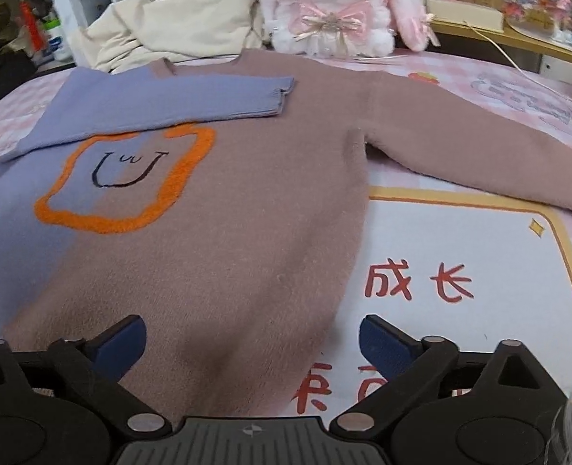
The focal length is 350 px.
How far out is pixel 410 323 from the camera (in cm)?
17.0

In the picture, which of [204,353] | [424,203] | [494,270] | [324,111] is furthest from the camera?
[324,111]

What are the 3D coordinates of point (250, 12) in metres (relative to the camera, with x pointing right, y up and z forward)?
(-0.041, 0.301, 0.419)

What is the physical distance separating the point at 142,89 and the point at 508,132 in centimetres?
39.8

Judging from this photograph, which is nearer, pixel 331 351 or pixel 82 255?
pixel 331 351

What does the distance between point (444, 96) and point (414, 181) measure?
0.134m

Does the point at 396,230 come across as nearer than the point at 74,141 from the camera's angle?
Yes

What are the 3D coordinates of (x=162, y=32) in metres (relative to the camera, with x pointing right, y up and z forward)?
(-0.176, 0.299, 0.447)

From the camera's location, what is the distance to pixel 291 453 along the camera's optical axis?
49mm

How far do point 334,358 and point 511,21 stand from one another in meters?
0.569

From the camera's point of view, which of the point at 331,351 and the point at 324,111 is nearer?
the point at 331,351

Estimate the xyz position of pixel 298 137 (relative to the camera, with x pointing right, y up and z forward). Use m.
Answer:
(0.010, 0.073, 0.268)

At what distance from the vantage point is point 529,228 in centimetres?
20.5

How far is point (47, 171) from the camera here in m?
0.281

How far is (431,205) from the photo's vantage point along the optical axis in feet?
0.736

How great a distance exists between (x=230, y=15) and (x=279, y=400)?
1.548 ft

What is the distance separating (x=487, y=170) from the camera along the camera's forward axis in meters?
0.240

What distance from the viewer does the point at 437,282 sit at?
18.5 centimetres

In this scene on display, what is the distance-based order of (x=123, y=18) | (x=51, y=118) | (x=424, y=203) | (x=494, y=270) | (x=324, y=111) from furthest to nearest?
(x=123, y=18)
(x=51, y=118)
(x=324, y=111)
(x=424, y=203)
(x=494, y=270)

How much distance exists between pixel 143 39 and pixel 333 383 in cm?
52.0

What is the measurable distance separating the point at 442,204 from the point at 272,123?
152 millimetres

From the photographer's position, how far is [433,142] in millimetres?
263

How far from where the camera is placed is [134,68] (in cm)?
41.8
